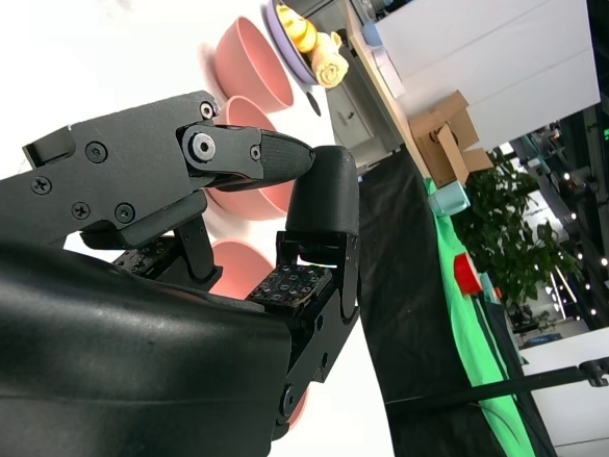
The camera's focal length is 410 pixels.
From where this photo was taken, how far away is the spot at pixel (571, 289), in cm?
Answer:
394.3cm
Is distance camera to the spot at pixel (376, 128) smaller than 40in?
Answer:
no
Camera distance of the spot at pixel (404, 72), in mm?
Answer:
2139mm
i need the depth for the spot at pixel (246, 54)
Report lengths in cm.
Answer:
45.5cm
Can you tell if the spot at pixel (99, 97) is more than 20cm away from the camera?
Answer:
yes
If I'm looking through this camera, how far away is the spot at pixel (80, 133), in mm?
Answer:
71mm
